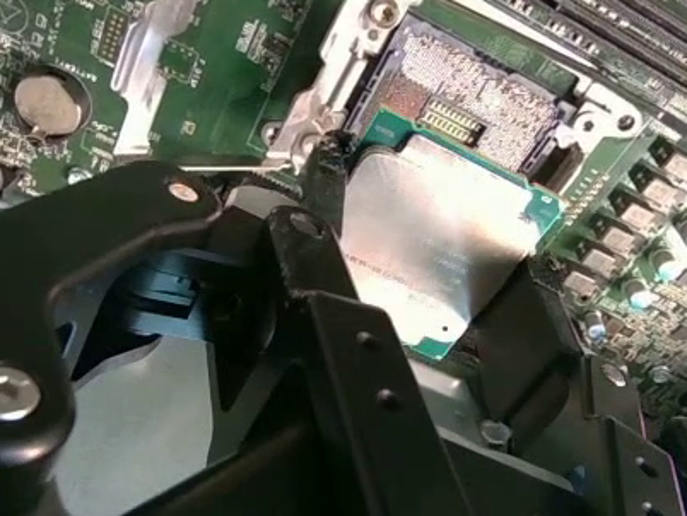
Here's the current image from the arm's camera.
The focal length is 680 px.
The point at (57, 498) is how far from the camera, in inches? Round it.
About 3 in.

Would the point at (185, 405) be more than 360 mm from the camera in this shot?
No.

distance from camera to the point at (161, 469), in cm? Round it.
About 19 cm.

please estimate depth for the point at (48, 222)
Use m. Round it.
About 0.09 m.

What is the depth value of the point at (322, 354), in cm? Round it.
About 8 cm.

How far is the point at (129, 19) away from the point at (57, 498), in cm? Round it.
About 17 cm.

